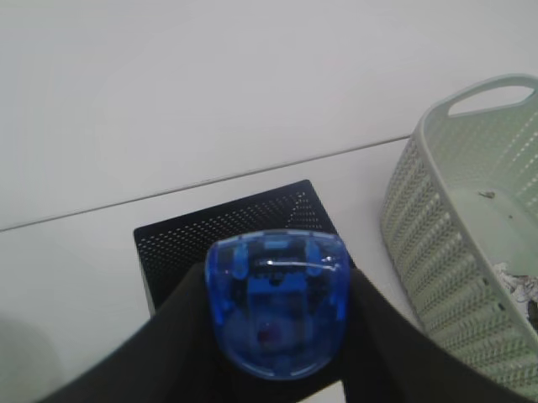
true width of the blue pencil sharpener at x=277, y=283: 33 mm.
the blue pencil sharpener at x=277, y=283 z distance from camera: 100 mm.
